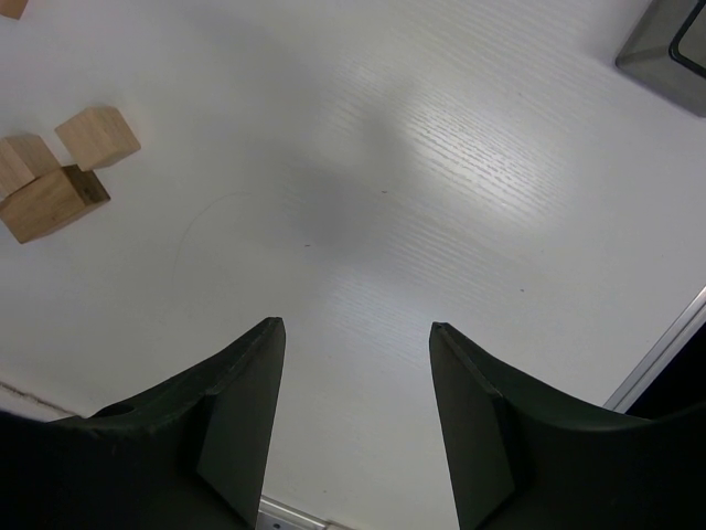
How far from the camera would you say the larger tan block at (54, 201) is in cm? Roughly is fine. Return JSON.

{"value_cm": 28}

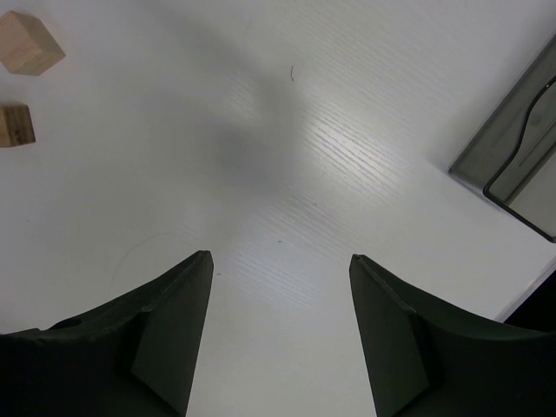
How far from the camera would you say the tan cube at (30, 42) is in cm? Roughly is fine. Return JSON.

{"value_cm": 24}

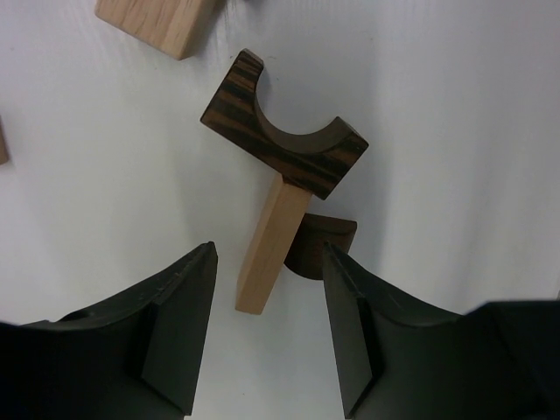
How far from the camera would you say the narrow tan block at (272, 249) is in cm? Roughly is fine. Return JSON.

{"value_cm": 16}

